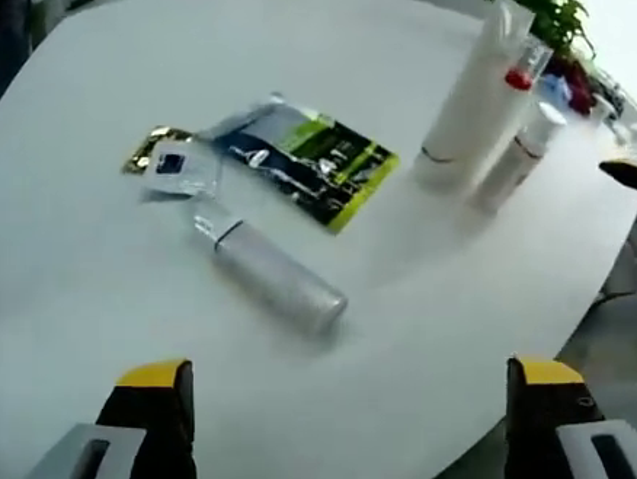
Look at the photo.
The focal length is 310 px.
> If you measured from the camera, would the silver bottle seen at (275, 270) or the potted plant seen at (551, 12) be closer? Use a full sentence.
The nearer to the camera, of the silver bottle seen at (275, 270) and the potted plant seen at (551, 12), is the silver bottle.
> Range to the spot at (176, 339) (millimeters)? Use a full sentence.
The range from the camera to the spot at (176, 339) is 167 millimeters.
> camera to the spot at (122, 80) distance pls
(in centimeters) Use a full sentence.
Seen from the camera, the spot at (122, 80) lies at a depth of 30.5 centimeters.
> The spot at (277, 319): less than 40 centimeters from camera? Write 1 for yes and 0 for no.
1
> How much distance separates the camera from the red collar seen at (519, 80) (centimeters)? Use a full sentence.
The red collar seen at (519, 80) has a depth from the camera of 19.5 centimeters.
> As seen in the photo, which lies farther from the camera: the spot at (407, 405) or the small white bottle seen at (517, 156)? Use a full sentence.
Of the spot at (407, 405) and the small white bottle seen at (517, 156), the one farther from the camera is the small white bottle seen at (517, 156).
